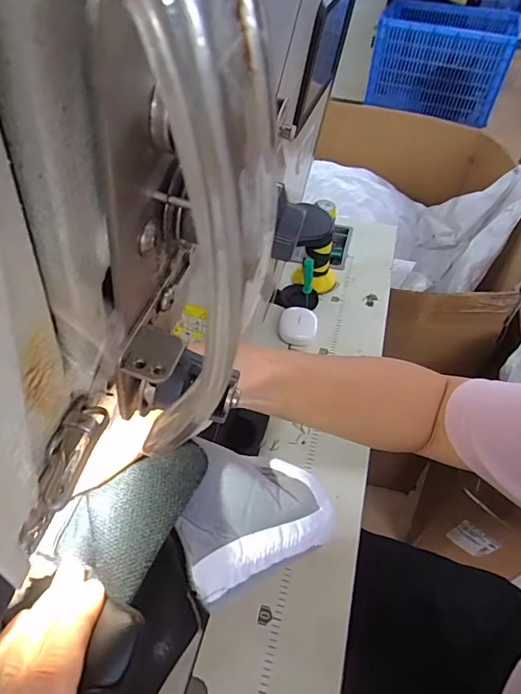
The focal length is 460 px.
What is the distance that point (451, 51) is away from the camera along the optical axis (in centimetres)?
216.6

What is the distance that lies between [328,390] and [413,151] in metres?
1.123

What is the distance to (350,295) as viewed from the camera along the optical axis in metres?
0.638

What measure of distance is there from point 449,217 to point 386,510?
0.747 meters

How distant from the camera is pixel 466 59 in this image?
216.6 centimetres

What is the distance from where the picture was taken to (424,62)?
2223 millimetres

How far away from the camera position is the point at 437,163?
1.248 m

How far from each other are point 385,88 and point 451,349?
6.740 feet

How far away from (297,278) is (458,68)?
2.180 m

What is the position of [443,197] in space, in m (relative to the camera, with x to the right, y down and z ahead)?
(0.535, -0.438, 1.338)

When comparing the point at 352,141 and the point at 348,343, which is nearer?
the point at 348,343

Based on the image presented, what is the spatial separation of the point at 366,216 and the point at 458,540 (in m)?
0.700

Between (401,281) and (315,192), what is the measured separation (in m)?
0.284

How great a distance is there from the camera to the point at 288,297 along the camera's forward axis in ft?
2.069

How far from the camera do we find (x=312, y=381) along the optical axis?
313 millimetres

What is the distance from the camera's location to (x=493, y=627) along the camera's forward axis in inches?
19.63

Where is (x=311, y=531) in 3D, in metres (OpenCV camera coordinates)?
(0.028, 0.104, 0.257)

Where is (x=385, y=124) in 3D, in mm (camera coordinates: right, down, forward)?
(320, -572, 1173)

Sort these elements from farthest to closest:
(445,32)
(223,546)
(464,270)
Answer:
(445,32) > (464,270) > (223,546)

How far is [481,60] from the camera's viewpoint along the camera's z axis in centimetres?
213.7

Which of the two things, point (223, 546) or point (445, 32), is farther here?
point (445, 32)

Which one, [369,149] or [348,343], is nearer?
[348,343]

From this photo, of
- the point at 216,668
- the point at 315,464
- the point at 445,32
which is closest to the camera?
the point at 216,668
